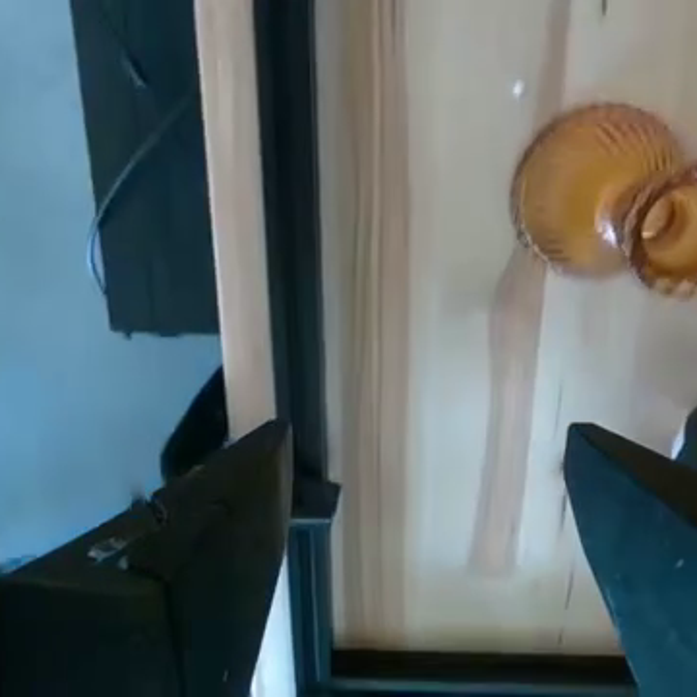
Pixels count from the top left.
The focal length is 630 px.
**The gripper needs to line up with the amber holder located at <632, 194>; what side-to-side move does that take?
A. 6.3 cm right
B. 6.3 cm left**
A

**What's the distance to the amber holder located at <632, 194> from the camera position?
A. 8.6 cm
B. 18.5 cm**
B

**Give the vertical distance between the gripper's pointing direction and the amber holder located at <632, 194> in the hand-mounted camera view.
A. 3.7 cm up
B. 3.7 cm down**
A

